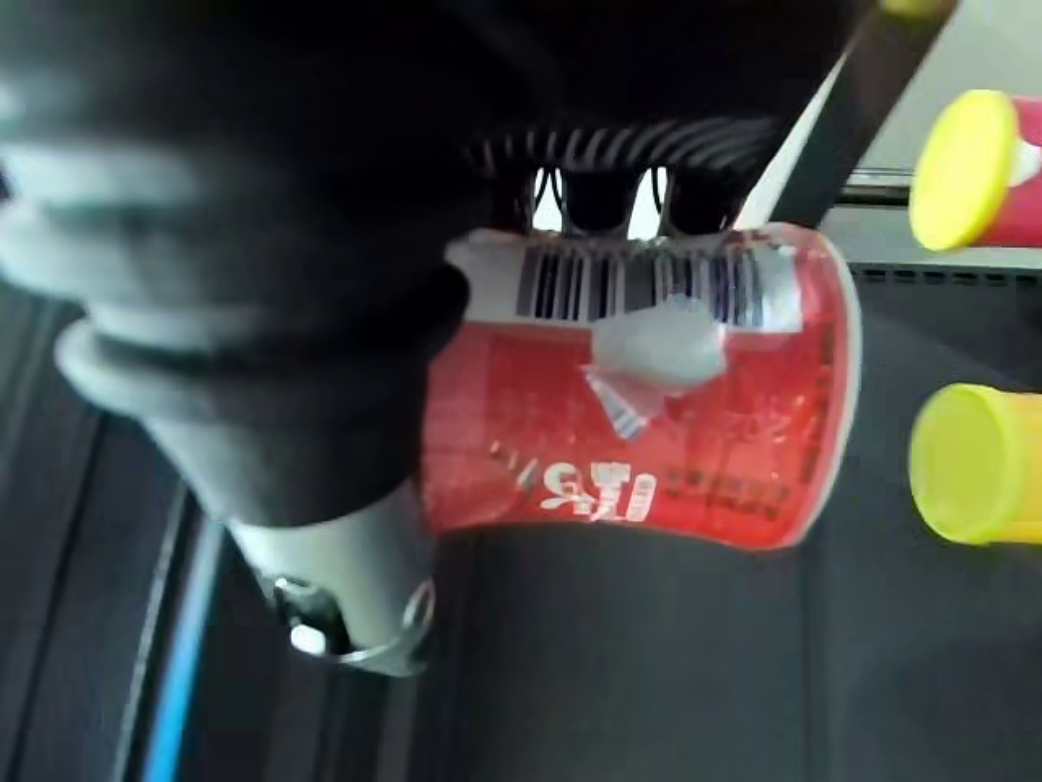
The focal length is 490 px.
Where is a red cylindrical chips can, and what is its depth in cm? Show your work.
Location: (682, 439)
Endpoints: (635, 526), (649, 240)
Span in the image = √((649 - 635)² + (526 - 240)²) = 286 px
Real span ≈ 5.3 cm
Depth = focal length · real span / span in the image = 490 · 5.3 / 286 = 9.1 cm
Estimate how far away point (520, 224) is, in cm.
10.3
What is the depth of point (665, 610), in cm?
41.6
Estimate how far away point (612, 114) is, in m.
0.066
